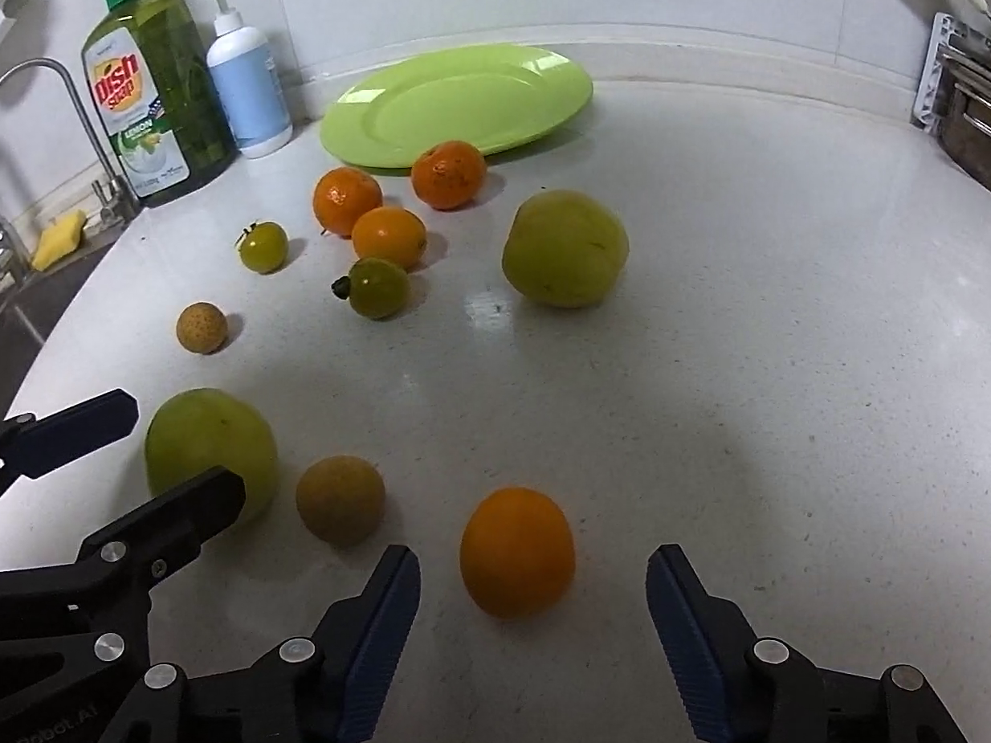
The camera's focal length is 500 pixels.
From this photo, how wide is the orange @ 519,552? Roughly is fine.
Approx. 30 mm.

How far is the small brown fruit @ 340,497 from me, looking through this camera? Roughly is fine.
Approx. 138 mm.

